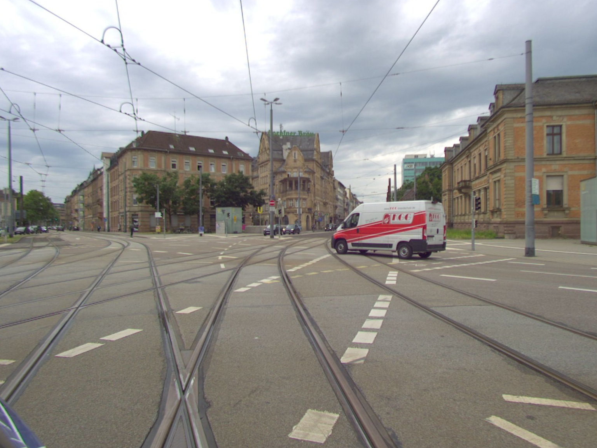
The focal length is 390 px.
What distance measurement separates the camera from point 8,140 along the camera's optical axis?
4852 centimetres

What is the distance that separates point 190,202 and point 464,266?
6465 centimetres

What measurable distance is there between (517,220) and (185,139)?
66452 millimetres

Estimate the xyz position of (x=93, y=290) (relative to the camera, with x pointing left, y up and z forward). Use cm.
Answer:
(455, -144, 883)

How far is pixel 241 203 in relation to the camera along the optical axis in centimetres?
7725

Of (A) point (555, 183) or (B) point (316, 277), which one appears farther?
(A) point (555, 183)

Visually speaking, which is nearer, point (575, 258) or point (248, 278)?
point (248, 278)

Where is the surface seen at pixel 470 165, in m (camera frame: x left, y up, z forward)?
(-22.42, 7.43, 49.66)

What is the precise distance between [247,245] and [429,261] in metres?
12.6

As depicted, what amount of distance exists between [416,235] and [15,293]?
13234 millimetres

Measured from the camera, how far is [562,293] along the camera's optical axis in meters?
7.74

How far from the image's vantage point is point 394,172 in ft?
130

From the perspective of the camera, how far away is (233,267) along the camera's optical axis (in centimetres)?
1273

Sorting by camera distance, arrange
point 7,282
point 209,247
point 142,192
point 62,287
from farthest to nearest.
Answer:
point 142,192 > point 209,247 > point 7,282 > point 62,287

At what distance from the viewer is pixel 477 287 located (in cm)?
835

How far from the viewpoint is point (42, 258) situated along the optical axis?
56.3ft

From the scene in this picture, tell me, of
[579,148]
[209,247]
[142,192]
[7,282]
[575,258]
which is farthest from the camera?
[142,192]

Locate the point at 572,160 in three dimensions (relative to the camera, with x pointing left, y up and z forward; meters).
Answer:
(-22.45, 5.06, 30.86)

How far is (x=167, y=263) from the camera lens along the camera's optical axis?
1453cm

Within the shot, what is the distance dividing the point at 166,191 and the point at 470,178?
47849mm

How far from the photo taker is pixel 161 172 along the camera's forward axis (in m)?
75.5

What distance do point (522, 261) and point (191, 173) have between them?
72.0 meters

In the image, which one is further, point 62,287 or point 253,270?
point 253,270
